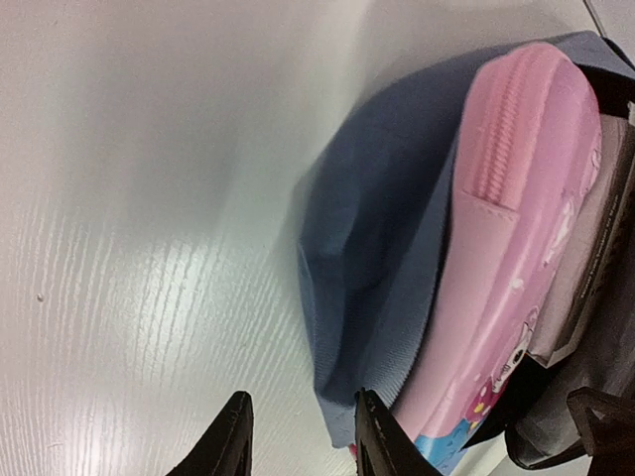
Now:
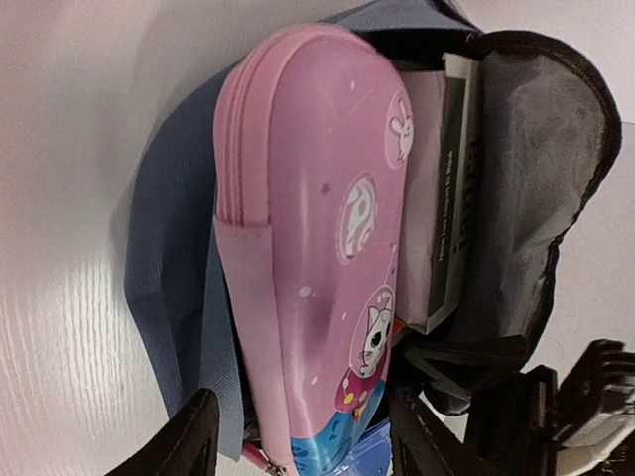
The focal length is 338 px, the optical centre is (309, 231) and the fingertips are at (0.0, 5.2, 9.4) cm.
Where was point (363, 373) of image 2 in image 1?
[495, 387]
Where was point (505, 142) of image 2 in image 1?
out of view
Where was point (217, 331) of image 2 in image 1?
[410, 303]
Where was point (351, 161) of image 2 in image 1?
[573, 175]
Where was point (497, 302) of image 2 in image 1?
[611, 354]
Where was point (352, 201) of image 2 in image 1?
[565, 213]
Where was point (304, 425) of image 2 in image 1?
[436, 424]
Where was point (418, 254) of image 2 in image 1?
[563, 285]
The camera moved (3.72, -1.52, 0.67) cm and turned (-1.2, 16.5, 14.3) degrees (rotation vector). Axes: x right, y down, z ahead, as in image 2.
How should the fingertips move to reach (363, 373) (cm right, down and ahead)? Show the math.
In image 1: (495, 387)
Lens distortion: too large to triangulate
Depth ≈ 15.2 cm
Right of the camera ≈ 2.6 cm
Down from the camera ≈ 6.8 cm
Offset = (right, down, depth) - fingertips = (2.6, 6.8, 15.2) - (0.0, 5.2, 9.4) = (2.6, 1.6, 5.8) cm
Is that point where the fingertips would close? no
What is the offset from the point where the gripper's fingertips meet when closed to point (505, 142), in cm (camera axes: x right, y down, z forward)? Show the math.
In image 1: out of view, so can't triangulate
Depth ≈ 15.0 cm
Right of the camera ≈ 10.1 cm
Down from the camera ≈ -4.6 cm
Offset = (right, down, depth) - fingertips = (10.1, -4.6, 15.0) - (0.0, 5.2, 9.4) = (10.1, -9.8, 5.6) cm
Is that point where the fingertips would close? no
